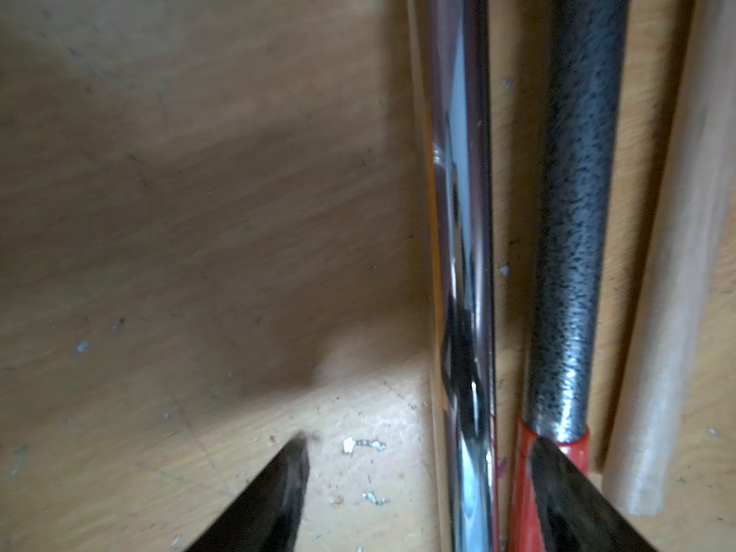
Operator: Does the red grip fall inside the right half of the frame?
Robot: yes
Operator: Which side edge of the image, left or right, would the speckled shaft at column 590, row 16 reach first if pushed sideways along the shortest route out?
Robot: right
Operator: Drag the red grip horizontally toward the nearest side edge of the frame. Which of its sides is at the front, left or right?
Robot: right
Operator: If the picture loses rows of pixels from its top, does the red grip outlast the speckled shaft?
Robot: yes
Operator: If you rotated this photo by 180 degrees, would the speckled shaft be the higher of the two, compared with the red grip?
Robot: no
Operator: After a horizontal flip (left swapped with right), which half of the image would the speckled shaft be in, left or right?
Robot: left
